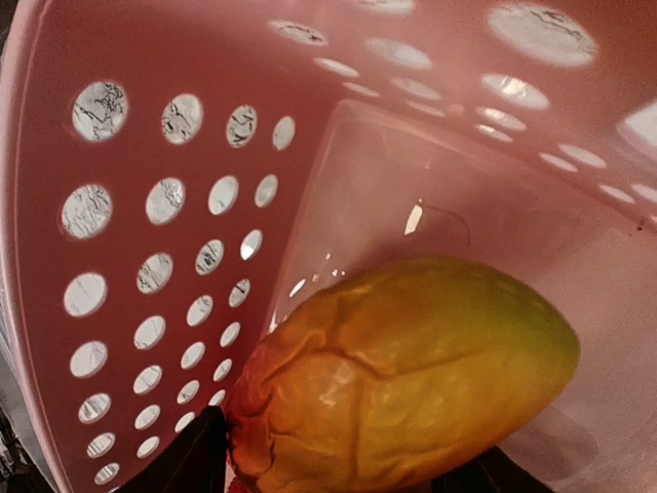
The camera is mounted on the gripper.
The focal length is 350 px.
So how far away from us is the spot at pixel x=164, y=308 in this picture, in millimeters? Approximately 69 mm.
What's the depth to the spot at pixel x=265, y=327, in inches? About 4.6 in.
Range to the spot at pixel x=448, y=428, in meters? Roughly 0.053 m from the viewpoint.
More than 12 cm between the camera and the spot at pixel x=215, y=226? no
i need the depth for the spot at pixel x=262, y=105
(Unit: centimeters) Maybe 6.8 cm.
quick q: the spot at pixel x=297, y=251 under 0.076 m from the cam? no
